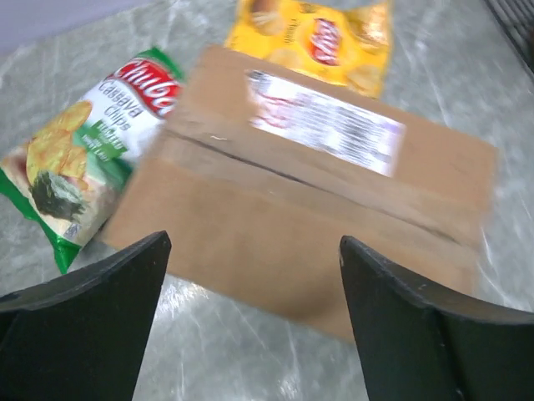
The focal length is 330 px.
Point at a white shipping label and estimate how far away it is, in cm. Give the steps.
Pixel: (297, 113)
Edge pixels: (250, 96), (397, 150)
Apparent size = sqrt((397 - 250)^2 + (150 - 96)^2) = 157 px
True size: about 12.3 cm
Depth = focal length * true size / apparent size = 330 * 12.3 / 157 = 25.9 cm
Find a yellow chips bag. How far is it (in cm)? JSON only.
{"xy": [340, 48], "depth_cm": 48.2}
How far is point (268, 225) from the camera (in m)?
0.229
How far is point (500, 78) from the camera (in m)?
0.516
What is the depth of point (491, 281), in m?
0.421
